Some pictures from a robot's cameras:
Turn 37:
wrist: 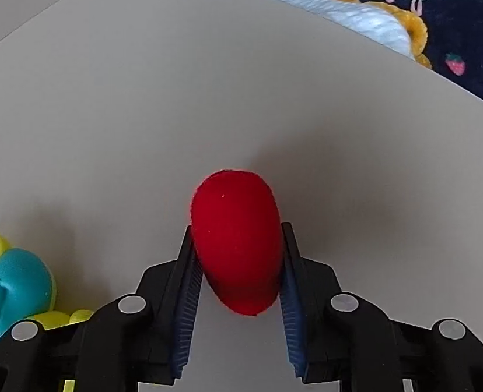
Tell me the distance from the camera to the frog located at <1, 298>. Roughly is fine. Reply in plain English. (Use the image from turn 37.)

Maybe 98 mm.

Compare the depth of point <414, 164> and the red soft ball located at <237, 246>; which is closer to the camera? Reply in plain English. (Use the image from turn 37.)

Going with the red soft ball located at <237, 246>.

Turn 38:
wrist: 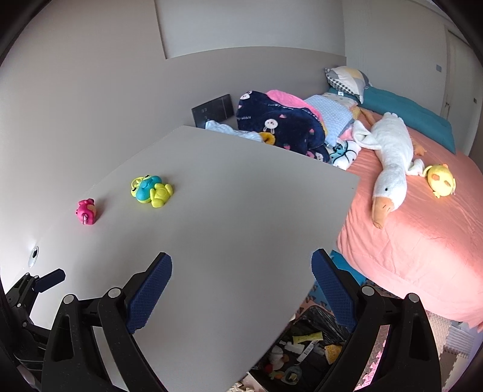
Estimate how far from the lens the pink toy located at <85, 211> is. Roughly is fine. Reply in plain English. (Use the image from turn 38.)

Close to 243 mm.

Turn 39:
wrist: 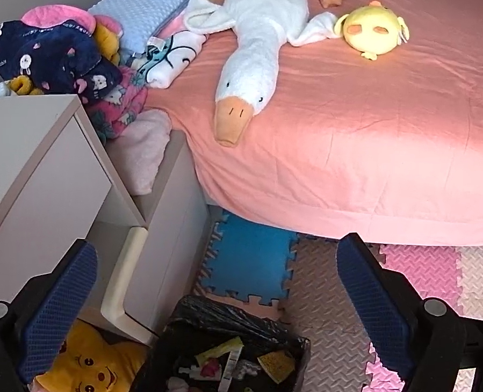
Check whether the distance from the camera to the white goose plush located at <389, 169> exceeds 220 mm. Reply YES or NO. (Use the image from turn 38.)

YES

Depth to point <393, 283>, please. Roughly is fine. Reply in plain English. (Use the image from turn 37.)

121 mm or so.

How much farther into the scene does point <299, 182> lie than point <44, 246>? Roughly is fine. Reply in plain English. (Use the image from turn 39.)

Point <299, 182> sits 461 mm further back.

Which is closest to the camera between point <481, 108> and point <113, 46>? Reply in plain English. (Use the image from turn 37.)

Point <481, 108>, it seems.

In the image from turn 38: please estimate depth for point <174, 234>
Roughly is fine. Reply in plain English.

Its depth is about 232 mm.

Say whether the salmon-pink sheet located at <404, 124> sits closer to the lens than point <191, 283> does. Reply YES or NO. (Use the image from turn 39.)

YES

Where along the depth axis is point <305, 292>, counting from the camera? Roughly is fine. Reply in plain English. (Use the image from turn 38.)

It's 163 mm away.

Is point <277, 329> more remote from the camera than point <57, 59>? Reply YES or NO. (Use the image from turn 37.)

NO

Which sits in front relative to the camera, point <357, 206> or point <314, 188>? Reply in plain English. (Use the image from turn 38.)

Point <314, 188> is the nearer one.

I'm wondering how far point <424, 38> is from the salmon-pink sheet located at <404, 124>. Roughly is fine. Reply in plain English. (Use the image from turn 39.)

Approximately 466 mm.

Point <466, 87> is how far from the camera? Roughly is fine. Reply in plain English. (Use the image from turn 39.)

742 mm, roughly.

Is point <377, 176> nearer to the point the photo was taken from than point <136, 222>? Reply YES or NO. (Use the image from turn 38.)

NO

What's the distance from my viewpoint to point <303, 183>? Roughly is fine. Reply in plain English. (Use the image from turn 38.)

I'd say 268 mm.

